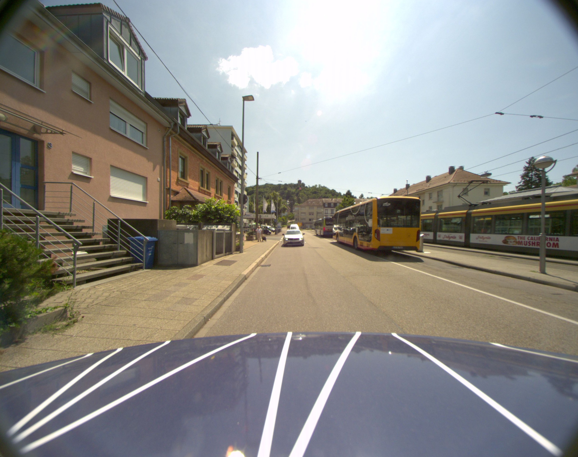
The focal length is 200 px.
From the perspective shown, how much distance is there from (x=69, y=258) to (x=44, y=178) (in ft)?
14.0

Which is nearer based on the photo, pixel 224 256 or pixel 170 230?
pixel 170 230

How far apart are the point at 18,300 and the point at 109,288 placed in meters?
2.83

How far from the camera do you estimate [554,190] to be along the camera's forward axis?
74.5 feet

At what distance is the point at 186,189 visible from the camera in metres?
14.3

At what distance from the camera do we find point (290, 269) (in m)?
8.35

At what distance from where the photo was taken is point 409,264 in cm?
957

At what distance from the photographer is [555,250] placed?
10.1 m

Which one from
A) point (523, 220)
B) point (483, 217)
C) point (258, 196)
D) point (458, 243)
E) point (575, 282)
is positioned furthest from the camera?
point (258, 196)

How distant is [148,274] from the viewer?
6.59 meters

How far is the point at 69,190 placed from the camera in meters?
6.86

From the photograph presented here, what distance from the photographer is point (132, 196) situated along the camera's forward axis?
9656 mm

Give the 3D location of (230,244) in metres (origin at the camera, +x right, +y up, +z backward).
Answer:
(-3.14, -0.75, -10.75)

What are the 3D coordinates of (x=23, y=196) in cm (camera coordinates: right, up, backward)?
(-803, 103, -612)

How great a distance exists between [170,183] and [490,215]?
2067 cm

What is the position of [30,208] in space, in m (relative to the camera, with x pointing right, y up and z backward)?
(-7.85, 0.68, -6.13)

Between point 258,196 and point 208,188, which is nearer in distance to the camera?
point 208,188

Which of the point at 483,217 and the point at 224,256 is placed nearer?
the point at 224,256

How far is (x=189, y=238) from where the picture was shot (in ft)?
23.1

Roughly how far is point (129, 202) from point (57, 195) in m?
2.80

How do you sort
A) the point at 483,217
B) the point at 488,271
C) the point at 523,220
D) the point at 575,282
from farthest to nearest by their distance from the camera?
the point at 483,217
the point at 523,220
the point at 488,271
the point at 575,282

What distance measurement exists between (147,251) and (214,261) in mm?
2735

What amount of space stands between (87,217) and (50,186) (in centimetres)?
141
